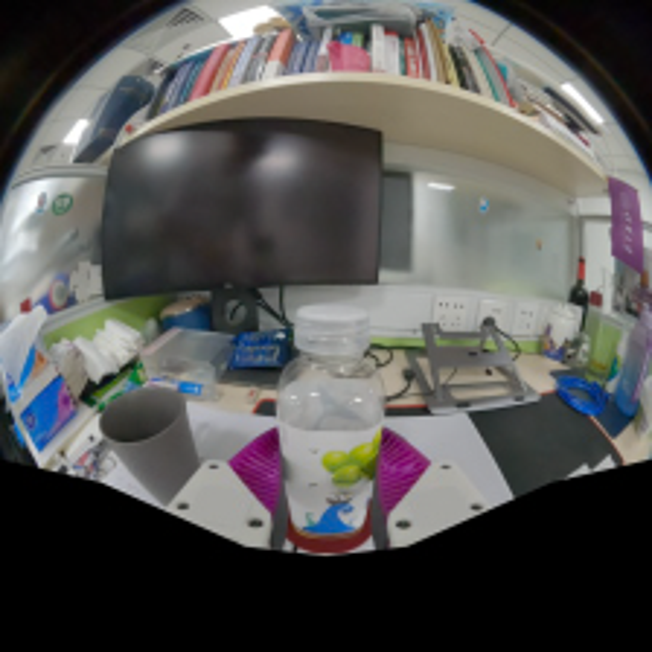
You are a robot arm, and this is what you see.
(1) How far does the point at x=443, y=446 lie from the point of view of this shot? [cm]
Solution: 26.2cm.
(2) Depth of the dark computer monitor @ x=243, y=208 from the viewer? [cm]
Solution: 38.9cm.
(3) Does the point at x=534, y=260 lie farther from the camera than the white cap @ x=333, y=330? (Y/N)
Solution: Y.
(4) From the camera's point of view, is the point at x=318, y=420 or the grey cylindrical cup @ x=146, y=440 farther away?
Solution: The grey cylindrical cup @ x=146, y=440.
(5) Depth reading at the point at x=350, y=254? [cm]
Solution: 45.8cm.
(6) From the camera, how far is the point at x=510, y=388? [cm]
Solution: 36.8cm.
(7) Compute the depth of the point at x=519, y=350 in camera coordinates. [cm]
Solution: 44.9cm.
